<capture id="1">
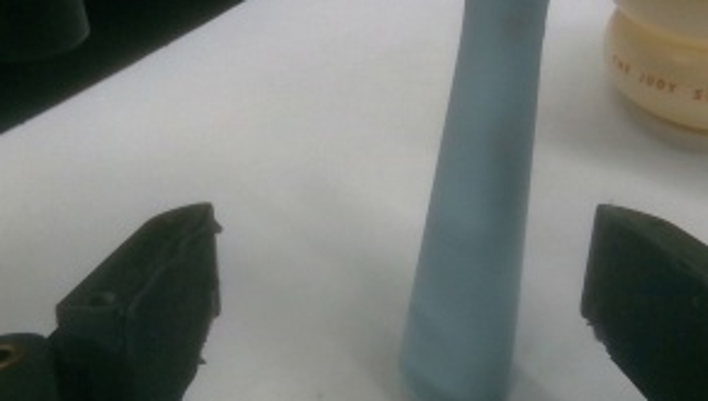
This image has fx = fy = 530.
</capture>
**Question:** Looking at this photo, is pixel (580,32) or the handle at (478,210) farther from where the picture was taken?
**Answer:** The farther one is pixel (580,32).

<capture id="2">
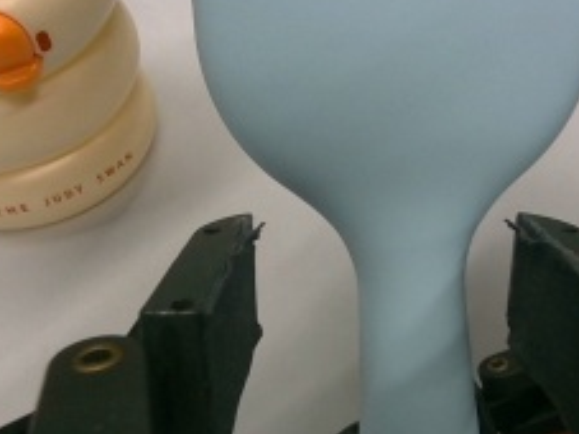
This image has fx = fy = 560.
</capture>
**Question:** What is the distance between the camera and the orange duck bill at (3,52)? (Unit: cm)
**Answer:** Somewhere near 16.2 centimeters.

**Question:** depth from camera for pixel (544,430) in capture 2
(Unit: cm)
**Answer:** Somewhere near 12.8 centimeters.

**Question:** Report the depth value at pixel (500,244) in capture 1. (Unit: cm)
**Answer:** About 13.2 centimeters.

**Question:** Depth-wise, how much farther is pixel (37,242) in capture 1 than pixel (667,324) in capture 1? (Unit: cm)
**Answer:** Approximately 18.2 centimeters.

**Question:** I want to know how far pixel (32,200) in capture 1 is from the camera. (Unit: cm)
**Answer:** Close to 28.9 centimeters.

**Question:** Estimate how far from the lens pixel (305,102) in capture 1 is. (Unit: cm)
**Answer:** Close to 28.8 centimeters.

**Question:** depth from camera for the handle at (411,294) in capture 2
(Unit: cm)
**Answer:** The handle at (411,294) in capture 2 sits about 8.9 centimeters away.

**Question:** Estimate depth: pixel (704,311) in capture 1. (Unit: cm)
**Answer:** 6.9 centimeters from the camera.

